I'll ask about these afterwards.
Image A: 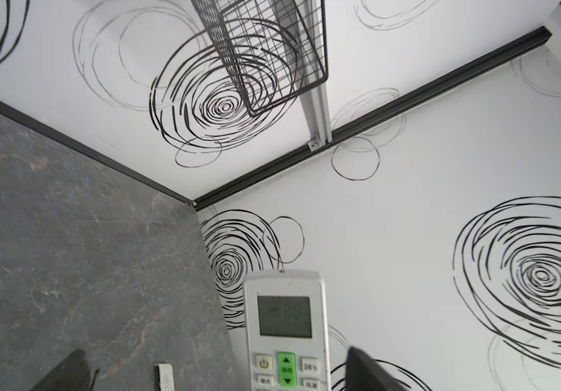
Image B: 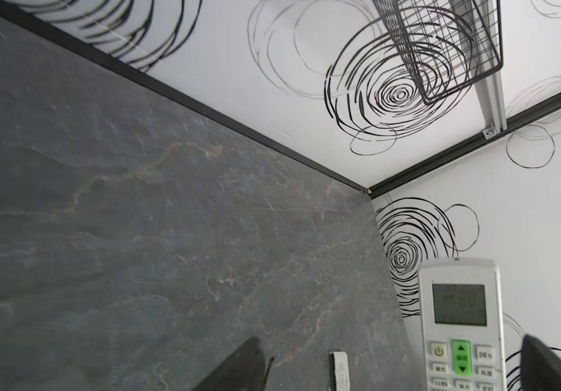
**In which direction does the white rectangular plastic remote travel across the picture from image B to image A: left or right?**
Left

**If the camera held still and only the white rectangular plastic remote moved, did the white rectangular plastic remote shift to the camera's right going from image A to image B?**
Yes

